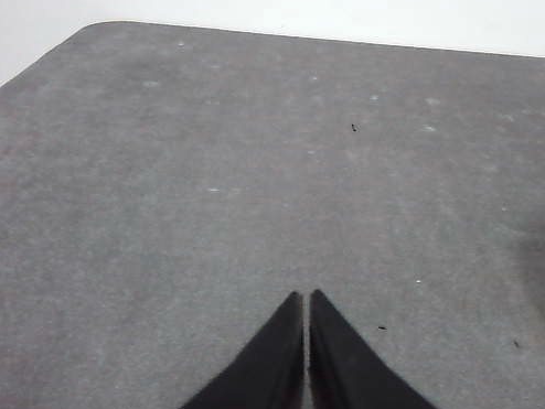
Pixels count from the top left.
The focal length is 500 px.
closest between the spot at pixel (370, 201) and the spot at pixel (541, 53) ... The spot at pixel (370, 201).
point-to-point distance the spot at pixel (499, 42)–the spot at pixel (403, 251) ... 19.5 inches.
the spot at pixel (39, 346) → the spot at pixel (370, 201) length ... 9.0 inches.
real distance the spot at pixel (440, 348) to the spot at pixel (541, 53) ... 23.2 inches.
